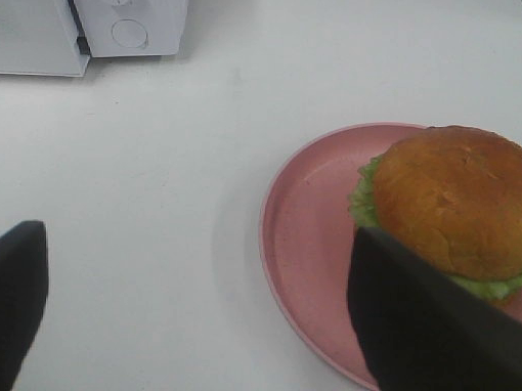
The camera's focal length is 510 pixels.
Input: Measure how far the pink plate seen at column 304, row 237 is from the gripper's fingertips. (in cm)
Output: Approx. 27.8 centimetres
